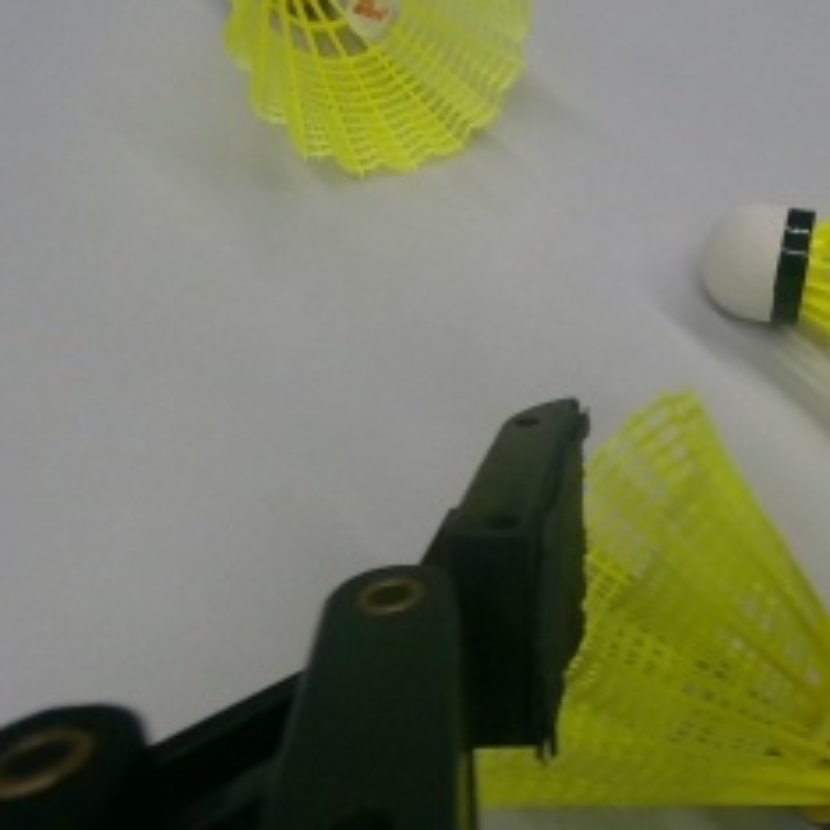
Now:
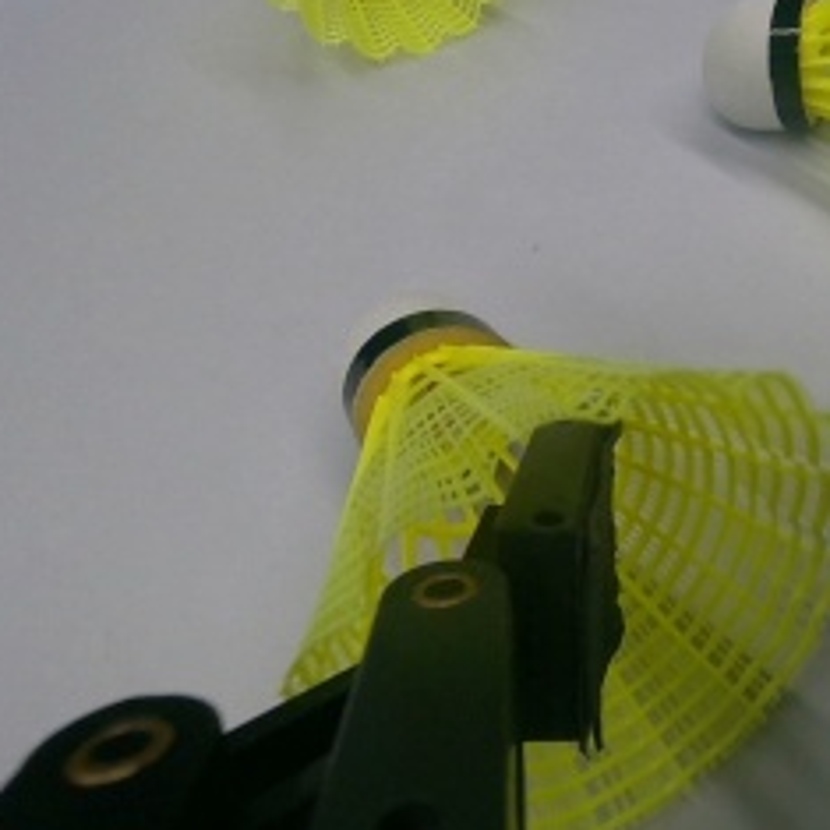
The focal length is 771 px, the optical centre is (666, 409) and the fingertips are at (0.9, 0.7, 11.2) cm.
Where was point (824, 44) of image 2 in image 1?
[828, 255]
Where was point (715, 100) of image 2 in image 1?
[711, 285]
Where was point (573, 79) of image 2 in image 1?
[565, 228]
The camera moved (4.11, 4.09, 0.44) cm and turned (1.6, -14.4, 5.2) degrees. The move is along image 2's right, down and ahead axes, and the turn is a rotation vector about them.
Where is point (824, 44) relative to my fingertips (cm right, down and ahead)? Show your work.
Match in image 1: (828, 255)
Lens distortion: small
Corrected for the turn = (828, 255) rotated by (-1.6, 14.4, -5.2) degrees = (1029, 240)
Disparity in x = 1029 - 824 = 205 px
Pixels from centre = 1029 - 666 = 363 px
Depth = (focal length · move right - pixels from centre · move ahead) / disparity = (771 · 4.11 - 363 · 0.44) / 205 = (3168.81 - 159.72) / 205 = 3009.09 / 205 = 14.7 cm
Right of the camera = (x - centre x) · depth / focal length = (824 - 666) · 14.7 / 771 = 3.0 cm
Down from the camera = (y - centre y) · depth / focal length = (44 - 409) · 14.7 / 771 = -7.0 cm
From the fingertips = (right, down, depth) - fingertips = (3.0, -7.0, 14.7) - (0.9, 0.7, 11.2) = (2.1, -7.7, 3.5) cm
Is that point where the fingertips would close? no
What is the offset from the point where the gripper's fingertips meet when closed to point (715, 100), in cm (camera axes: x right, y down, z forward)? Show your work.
Match in image 1: (711, 285)
Lens distortion: small
Corrected for the turn = (711, 285) rotated by (-1.6, 14.4, -5.2) degrees = (901, 289)
Disparity in y = 289 - 100 = 189 px
Pixels from centre = 289 - 409 = -120 px
Depth = (focal length · move down - pixels from centre · move ahead) / disparity = (771 · 4.09 - (-120) · 0.44) / 189 = (3153.39 - (-52.8)) / 189 = 3206.19 / 189 = 17.0 cm
Right of the camera = (x - centre x) · depth / focal length = (715 - 666) · 17.0 / 771 = 1.1 cm
Down from the camera = (y - centre y) · depth / focal length = (100 - 409) · 17.0 / 771 = -6.8 cm
From the fingertips = (right, down, depth) - fingertips = (1.1, -6.8, 17.0) - (0.9, 0.7, 11.2) = (0.2, -7.5, 5.8) cm
Is that point where the fingertips would close? no
